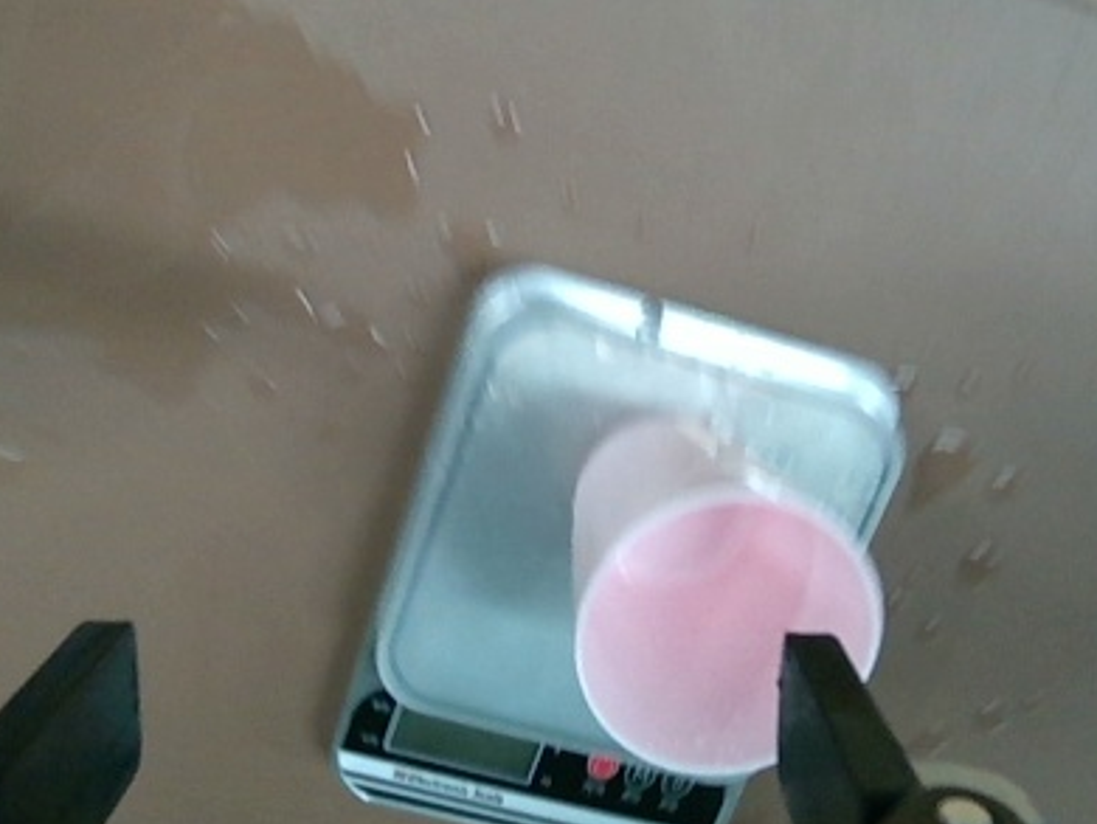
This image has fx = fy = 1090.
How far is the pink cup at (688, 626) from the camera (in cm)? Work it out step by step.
True size ≈ 7.3 cm
Opposite edges: (616, 736), (781, 485)
Size in pixels = √((781 − 616)² + (736 − 485)²) = 300 px
Distance from the camera = focal length × true size ÷ size in pixels = 1090 × 7.3 ÷ 300 = 26.5 cm
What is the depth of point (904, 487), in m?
0.393
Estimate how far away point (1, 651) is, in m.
0.389
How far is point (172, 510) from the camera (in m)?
0.379
